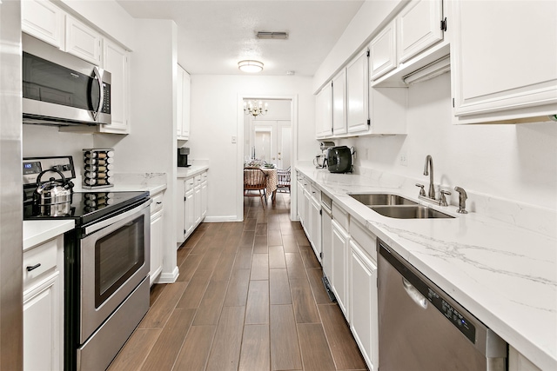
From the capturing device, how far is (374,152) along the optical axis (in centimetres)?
326

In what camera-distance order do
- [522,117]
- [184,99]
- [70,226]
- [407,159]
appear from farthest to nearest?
[184,99]
[407,159]
[70,226]
[522,117]

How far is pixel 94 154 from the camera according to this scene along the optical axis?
2479mm

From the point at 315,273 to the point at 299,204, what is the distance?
1797mm

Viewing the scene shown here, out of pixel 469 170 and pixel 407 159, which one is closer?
pixel 469 170

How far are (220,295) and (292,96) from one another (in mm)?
3542

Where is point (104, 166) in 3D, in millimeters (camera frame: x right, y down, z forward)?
(-1429, -158, 2521)

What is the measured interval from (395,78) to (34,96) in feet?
7.29

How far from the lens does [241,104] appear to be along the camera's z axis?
500cm

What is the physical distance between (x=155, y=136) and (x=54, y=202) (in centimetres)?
124

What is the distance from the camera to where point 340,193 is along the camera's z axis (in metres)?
2.29

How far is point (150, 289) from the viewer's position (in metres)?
2.55

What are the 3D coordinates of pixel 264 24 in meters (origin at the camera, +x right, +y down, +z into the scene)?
(-0.14, -1.58, 3.01)

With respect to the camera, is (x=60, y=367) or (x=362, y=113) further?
(x=362, y=113)

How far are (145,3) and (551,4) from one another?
2.68m

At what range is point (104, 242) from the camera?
1646mm

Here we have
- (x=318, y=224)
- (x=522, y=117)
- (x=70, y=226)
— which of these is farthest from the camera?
(x=318, y=224)

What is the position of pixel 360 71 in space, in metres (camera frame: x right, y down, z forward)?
(0.74, -1.02, 2.75)

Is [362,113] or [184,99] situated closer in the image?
[362,113]

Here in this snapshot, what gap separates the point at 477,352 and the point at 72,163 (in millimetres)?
2673

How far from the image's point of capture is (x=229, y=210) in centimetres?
512

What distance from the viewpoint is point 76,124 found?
87.3 inches

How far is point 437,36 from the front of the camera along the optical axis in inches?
59.1
